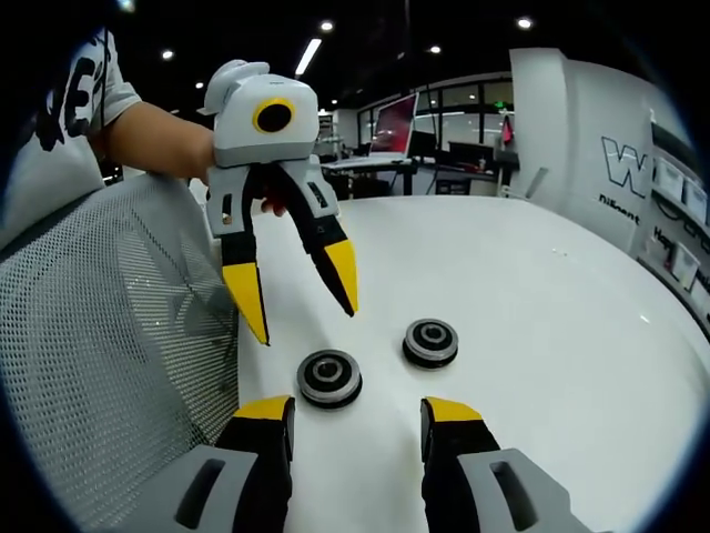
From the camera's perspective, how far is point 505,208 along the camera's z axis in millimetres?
671

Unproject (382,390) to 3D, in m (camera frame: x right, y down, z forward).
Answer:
(0.017, 0.074, 0.150)

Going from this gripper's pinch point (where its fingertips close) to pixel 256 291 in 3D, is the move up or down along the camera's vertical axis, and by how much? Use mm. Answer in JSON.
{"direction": "up", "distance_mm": 57}

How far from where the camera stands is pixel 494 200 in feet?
2.529

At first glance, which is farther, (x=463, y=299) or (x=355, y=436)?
(x=463, y=299)

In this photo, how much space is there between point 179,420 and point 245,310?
4.00 inches

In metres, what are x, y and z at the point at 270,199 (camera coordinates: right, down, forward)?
(-0.080, -0.077, 0.197)

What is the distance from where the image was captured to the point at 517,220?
0.545 m

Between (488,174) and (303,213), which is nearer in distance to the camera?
(303,213)

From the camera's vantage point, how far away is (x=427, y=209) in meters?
0.565

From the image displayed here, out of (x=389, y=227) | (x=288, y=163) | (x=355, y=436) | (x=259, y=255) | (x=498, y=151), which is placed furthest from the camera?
(x=498, y=151)

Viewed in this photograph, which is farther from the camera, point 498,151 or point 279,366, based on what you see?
point 498,151

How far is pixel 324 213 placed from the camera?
0.158m

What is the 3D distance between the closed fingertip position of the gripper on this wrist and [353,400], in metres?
0.018

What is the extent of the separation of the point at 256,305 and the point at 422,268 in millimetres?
226

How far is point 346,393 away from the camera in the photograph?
0.132m

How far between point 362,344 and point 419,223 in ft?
1.144

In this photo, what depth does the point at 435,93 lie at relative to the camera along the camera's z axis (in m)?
2.949

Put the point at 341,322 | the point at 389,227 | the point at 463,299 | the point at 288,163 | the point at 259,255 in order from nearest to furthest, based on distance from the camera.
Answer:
the point at 288,163 → the point at 341,322 → the point at 463,299 → the point at 259,255 → the point at 389,227

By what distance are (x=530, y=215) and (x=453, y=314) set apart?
2.317 feet

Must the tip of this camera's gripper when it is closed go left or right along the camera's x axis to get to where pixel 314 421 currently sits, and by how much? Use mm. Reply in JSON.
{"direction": "left", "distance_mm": 31}

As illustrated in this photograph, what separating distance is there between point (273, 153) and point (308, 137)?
0.092 feet

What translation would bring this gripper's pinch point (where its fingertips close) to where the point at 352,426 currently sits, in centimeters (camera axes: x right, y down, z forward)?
(-0.7, 2.8, 0.1)

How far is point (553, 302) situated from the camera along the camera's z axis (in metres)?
0.225

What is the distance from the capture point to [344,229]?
42.5cm

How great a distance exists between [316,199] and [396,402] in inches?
5.97

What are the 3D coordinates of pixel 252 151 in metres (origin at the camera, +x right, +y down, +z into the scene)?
(-0.072, -0.090, 0.131)
